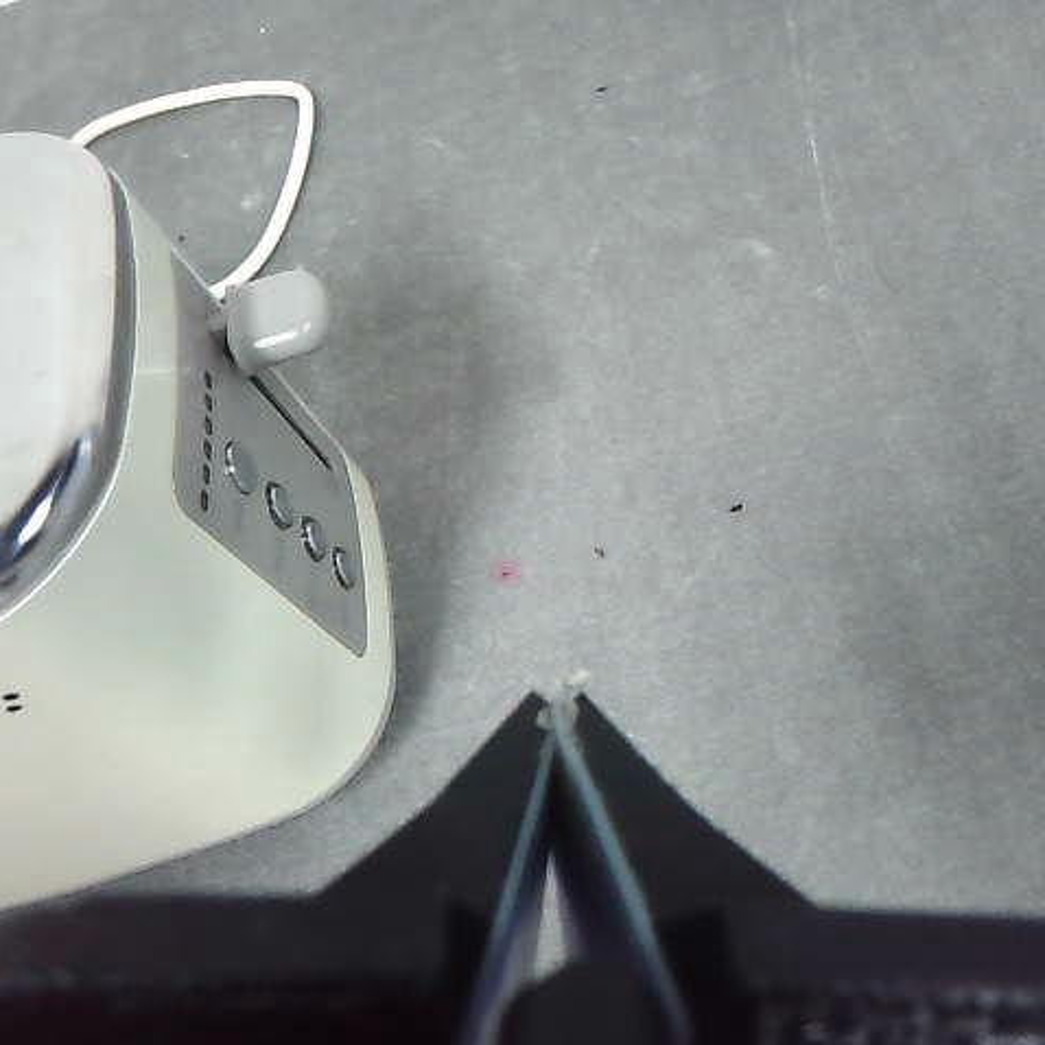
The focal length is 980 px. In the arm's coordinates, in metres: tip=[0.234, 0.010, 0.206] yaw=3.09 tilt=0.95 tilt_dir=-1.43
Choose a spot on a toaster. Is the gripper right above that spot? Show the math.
Toaster: pixel (125, 650)
Where the gripper would land: (730, 945)
Offset right in the image ≈ -0.121 m
Offset up in the image ≈ 0.046 m
Image right, in the arm's axes = (cos(yaw), sin(yaw)) = (cos(3.09), sin(3.09)) = (-0.999, 0.052)
Image up, in the arm's axes = (-sin(yaw), cos(yaw)) = (-0.052, -0.999)
Move = offset right × image right + offset up × image up = -0.121 × (-0.999, 0.052) + 0.046 × (-0.052, -0.999) = (0.118, -0.052) m
Target = tip + move = (0.234, 0.010) + (0.118, -0.052) = (0.352, -0.042) m
Length of the move = √(0.118² + (-0.052)²) = 0.129 m
Lined up (within 0.02 m)? 0.129 ≥ 0.02, so no
